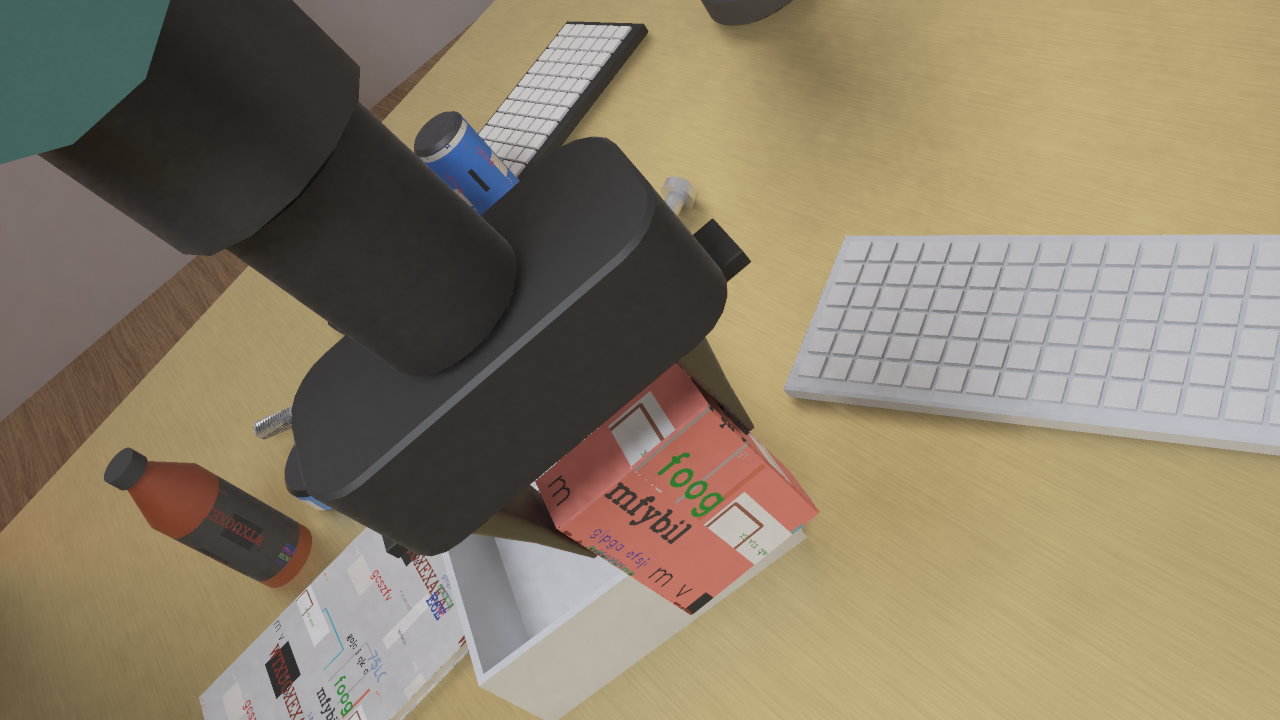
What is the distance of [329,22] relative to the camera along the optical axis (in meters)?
3.219

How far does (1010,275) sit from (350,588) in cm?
53.9

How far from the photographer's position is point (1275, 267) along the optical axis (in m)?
0.523

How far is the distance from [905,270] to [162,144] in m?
0.545

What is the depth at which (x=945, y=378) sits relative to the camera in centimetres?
59.0

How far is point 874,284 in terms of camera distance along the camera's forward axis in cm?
66.1

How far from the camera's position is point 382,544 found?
0.784 meters

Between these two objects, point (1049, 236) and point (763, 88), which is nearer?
point (1049, 236)

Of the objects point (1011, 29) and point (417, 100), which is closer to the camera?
point (1011, 29)

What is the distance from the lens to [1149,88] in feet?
2.139

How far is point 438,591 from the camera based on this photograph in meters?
0.722

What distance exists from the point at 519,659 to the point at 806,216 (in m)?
0.392

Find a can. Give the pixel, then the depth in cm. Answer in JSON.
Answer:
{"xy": [463, 160], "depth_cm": 85.7}

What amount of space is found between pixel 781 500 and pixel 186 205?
216 mm

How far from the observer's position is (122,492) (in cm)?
107.0

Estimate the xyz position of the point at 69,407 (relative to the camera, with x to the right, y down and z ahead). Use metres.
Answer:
(-1.950, 0.162, 3.358)

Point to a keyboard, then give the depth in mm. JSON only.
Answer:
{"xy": [1057, 333], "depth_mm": 567}

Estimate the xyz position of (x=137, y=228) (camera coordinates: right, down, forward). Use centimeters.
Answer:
(-172.8, -45.2, 337.8)

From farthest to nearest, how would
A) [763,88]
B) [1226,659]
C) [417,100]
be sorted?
[417,100] > [763,88] > [1226,659]
